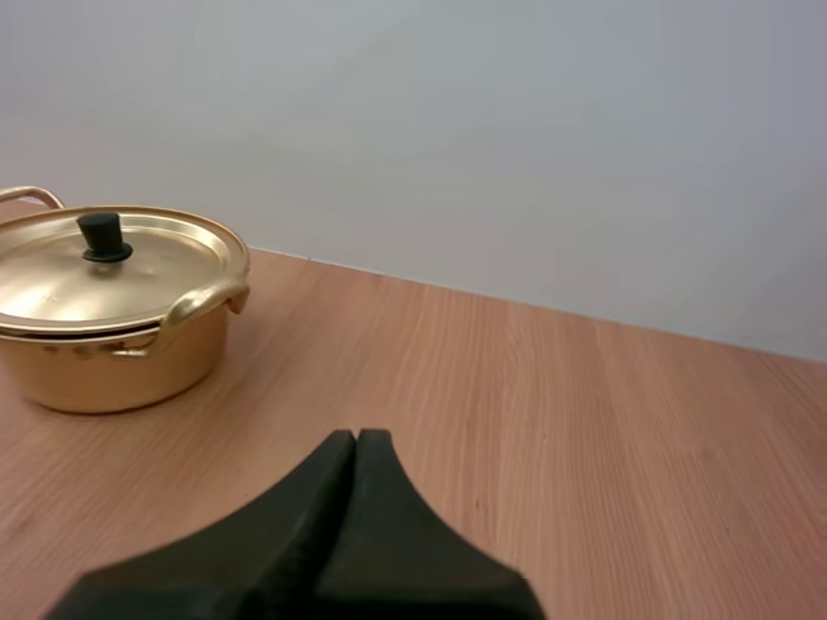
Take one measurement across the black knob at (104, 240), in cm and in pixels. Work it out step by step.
True span ≈ 2.9 cm
Edges: (100, 214), (109, 262)
Span in the image = √((109 - 100)² + (262 - 214)²) = 49 px
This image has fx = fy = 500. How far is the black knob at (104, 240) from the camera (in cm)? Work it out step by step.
Distance = focal length · true span / span in the image = 500 · 2.9 / 49 = 29.6 cm
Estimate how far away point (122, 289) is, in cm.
28.2
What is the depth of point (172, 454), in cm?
28.1
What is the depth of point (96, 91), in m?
0.457
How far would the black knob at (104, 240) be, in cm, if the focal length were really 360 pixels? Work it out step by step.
Distance = focal length · true span / span in the image = 360 · 2.9 / 49 = 21.3 cm
